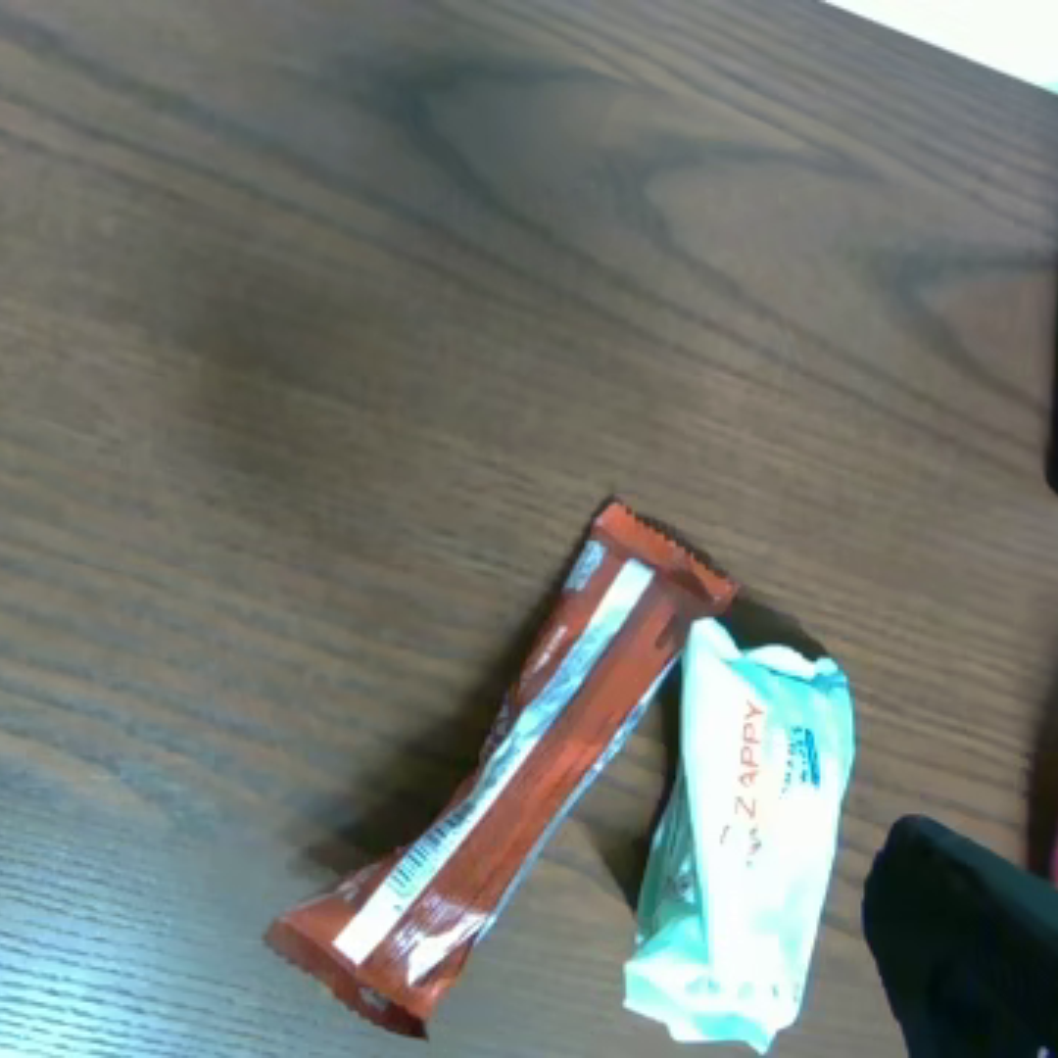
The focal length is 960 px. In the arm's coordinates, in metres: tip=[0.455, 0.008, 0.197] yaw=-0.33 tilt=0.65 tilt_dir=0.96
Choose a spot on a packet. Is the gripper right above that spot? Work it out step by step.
Packet: at (380, 938)
Going straight down, the gripper lands at: (264, 749)
Offset right in the picture ≈ 0.029 m
Offset up in the picture ≈ -0.048 m
Picture right, in the arm's axes = (cos(yaw), sin(yaw)) = (cos(-0.33), sin(-0.33)) = (0.946, -0.324)
Picture up, in the arm's axes = (-sin(yaw), cos(yaw)) = (0.324, 0.946)
Move = offset right * picture right + offset up * picture up = 0.029 * (0.946, -0.324) + (-0.048) * (0.324, 0.946) = (0.012, -0.055) m
Target = tip + move = (0.455, 0.008) + (0.012, -0.055) = (0.467, -0.047) m
Length of the move = sqrt(0.012^2 + (-0.055)^2) = 0.056 m
Lined up (within 0.02 m)? 0.056 >= 0.02, so no
